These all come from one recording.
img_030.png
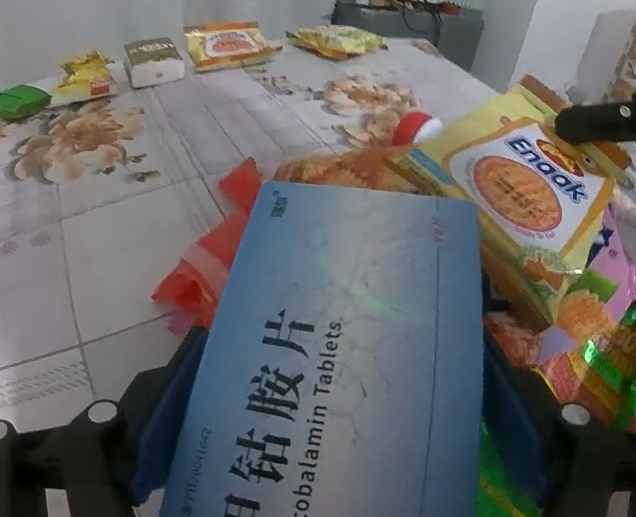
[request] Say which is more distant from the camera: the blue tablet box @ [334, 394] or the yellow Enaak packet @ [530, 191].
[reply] I'd go with the yellow Enaak packet.
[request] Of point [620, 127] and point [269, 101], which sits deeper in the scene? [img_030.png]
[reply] I'd go with point [269, 101].
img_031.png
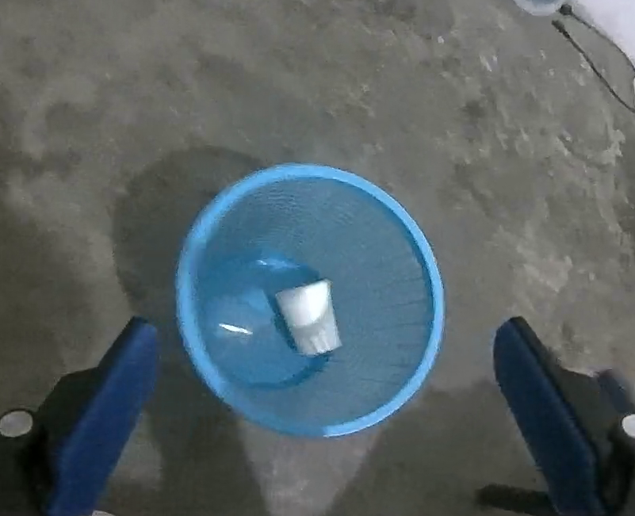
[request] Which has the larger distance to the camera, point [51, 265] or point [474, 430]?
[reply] That's point [474, 430].
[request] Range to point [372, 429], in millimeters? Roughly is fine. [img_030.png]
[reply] The camera is 85 mm from point [372, 429].
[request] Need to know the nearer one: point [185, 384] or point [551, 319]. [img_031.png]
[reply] Point [185, 384], it seems.
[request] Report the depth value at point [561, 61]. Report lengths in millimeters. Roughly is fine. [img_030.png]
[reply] I'd estimate 1320 mm.
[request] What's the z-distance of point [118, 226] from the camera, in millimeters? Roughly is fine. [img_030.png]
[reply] Around 218 mm.
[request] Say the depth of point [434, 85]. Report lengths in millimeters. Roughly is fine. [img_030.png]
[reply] Around 409 mm.
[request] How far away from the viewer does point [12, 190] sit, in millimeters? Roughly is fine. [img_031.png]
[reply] I'd estimate 536 mm.
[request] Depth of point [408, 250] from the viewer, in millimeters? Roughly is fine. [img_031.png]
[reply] About 482 mm from the camera.
